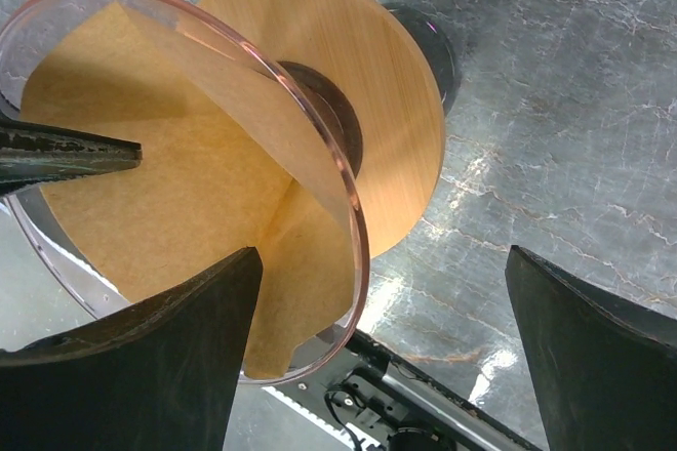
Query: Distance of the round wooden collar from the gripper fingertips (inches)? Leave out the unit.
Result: 3.3
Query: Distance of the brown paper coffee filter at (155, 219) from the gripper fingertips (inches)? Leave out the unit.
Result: 2.9
